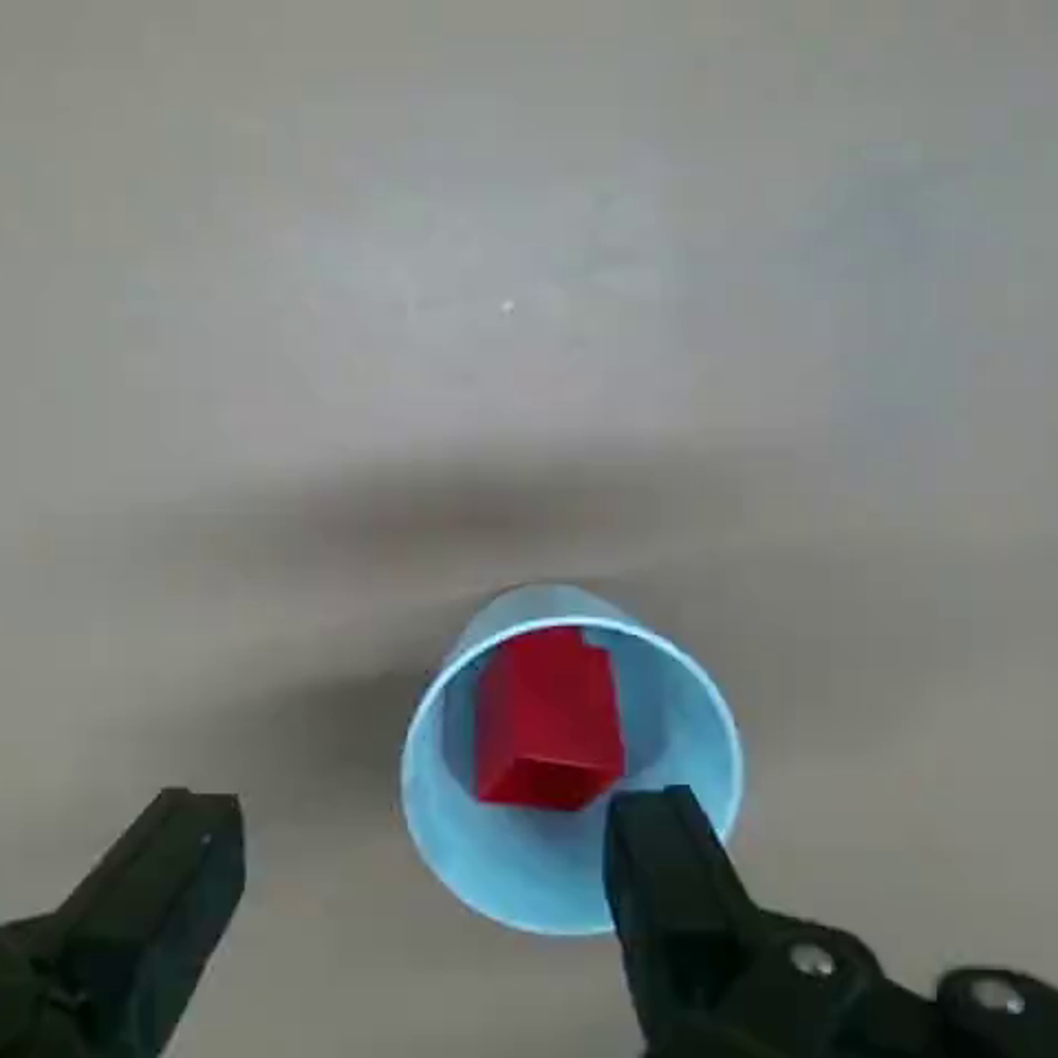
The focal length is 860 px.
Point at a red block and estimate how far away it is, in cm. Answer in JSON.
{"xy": [549, 748], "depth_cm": 21.6}
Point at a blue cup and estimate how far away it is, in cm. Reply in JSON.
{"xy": [525, 865], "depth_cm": 21.9}
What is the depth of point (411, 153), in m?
0.248
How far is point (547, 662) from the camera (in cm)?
23.1
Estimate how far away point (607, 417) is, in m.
0.261
